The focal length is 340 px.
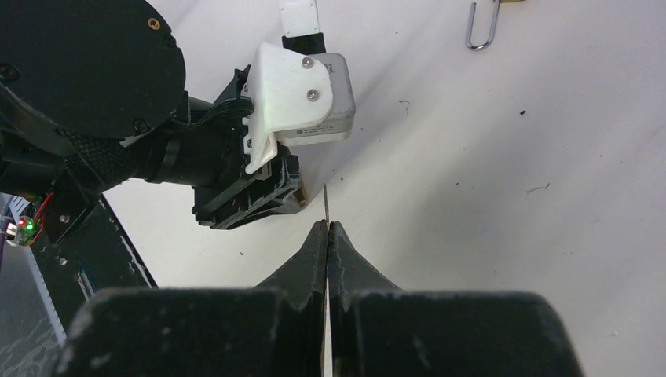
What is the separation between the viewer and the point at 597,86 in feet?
0.87

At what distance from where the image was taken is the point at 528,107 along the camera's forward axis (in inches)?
11.02

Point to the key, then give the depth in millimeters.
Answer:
(324,199), 319 millimeters

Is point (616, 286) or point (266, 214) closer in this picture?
point (616, 286)

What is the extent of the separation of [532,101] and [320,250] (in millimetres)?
260

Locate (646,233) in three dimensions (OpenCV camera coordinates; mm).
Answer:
(215, 30, 229)

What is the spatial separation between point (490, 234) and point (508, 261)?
23mm

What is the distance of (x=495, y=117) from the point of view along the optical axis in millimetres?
287

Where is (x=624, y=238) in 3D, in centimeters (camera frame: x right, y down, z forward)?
(20.3, 3.4, 23.2)

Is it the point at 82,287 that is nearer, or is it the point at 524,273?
the point at 524,273

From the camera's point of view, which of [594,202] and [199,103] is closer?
[199,103]

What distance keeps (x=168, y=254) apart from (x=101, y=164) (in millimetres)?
223

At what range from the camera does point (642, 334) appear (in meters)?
0.21

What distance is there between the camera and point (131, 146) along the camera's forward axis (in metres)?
0.18

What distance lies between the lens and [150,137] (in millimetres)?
184

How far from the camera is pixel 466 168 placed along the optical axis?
0.927 feet

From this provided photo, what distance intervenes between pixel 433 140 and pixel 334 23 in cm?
18.5

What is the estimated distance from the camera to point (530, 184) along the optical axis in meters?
0.26
